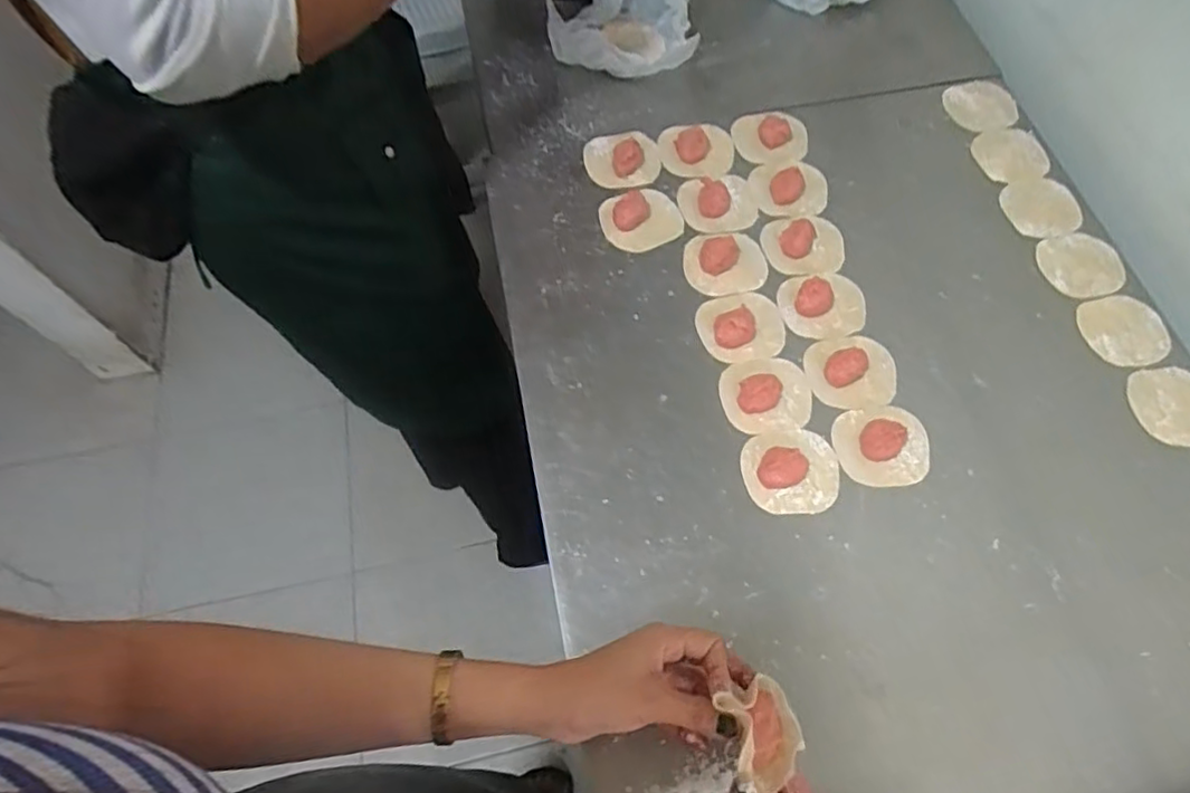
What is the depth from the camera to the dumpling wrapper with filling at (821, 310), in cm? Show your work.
Edge pixels: (778, 307), (866, 307)
Real size parallel to the image plane ≈ 8.3 cm
Size in the image = 866 − 778 = 88 px
Focal length ≈ 690 px
Distance from the camera = focal length × real size ÷ size in the image = 690 × 8.3 ÷ 88 = 65.1 cm
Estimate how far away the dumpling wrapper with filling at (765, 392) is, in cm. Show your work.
Edge pixels: (718, 395), (812, 396)
Real size parallel to the image plane ≈ 8.2 cm
Size in the image = √((812 − 718)² + (396 − 395)²) = 94 px
Distance from the camera = focal length × real size ÷ size in the image = 690 × 8.2 ÷ 94 = 60.2 cm
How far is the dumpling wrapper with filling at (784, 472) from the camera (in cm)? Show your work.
Edge pixels: (740, 472), (840, 472)
Real size parallel to the image plane ≈ 8.3 cm
Size in the image = 840 − 740 = 100 px
Distance from the camera = focal length × real size ÷ size in the image = 690 × 8.3 ÷ 100 = 57.3 cm
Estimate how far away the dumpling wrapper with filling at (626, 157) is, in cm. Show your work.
Edge pixels: (582, 161), (660, 161)
Real size parallel to the image plane ≈ 8.2 cm
Size in the image = 660 − 582 = 78 px
Distance from the camera = focal length × real size ÷ size in the image = 690 × 8.2 ÷ 78 = 72.5 cm
